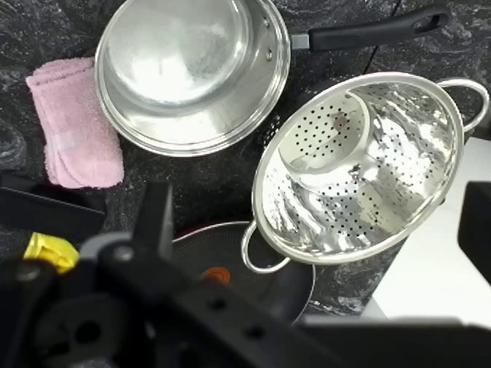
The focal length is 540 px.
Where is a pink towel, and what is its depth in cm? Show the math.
Pixel: (79, 124)
Edge pixels: (60, 59), (90, 187)
Apparent span = √((90 - 60)² + (187 - 59)²) = 131 px
Physical span ≈ 14.5 cm
Distance from the camera = focal length × physical span / apparent span = 540 × 14.5 / 131 = 59.8 cm
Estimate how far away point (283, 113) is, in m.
0.619
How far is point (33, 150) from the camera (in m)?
0.580
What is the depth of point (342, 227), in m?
0.640
